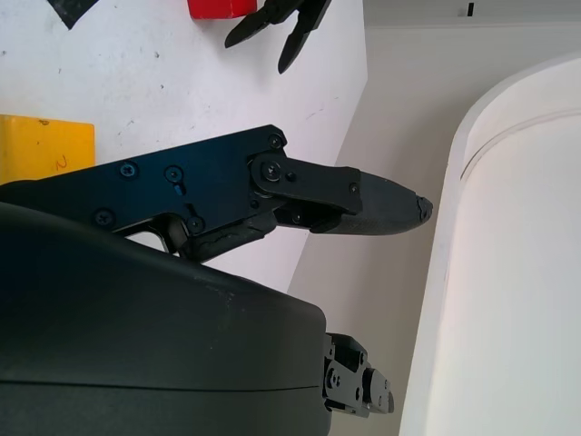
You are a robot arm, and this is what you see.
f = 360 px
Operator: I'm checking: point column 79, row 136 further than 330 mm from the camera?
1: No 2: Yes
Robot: 1
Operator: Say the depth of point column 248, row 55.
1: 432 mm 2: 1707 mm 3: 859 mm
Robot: 1
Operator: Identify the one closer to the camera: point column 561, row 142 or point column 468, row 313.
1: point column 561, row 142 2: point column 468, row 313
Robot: 2
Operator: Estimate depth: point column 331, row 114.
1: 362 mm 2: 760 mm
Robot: 2
